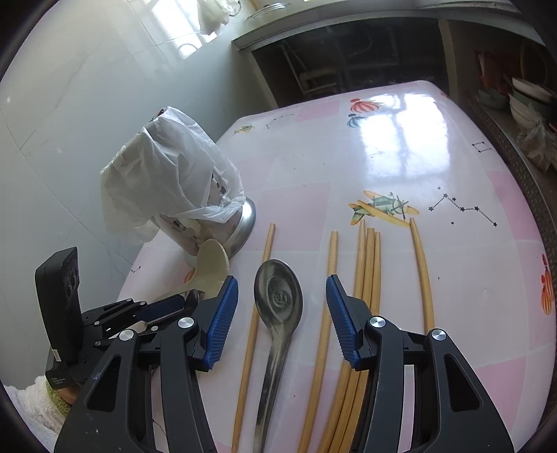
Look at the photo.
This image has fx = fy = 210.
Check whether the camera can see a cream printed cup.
No
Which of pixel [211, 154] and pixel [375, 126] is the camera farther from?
Pixel [375, 126]
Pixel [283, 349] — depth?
~151 mm
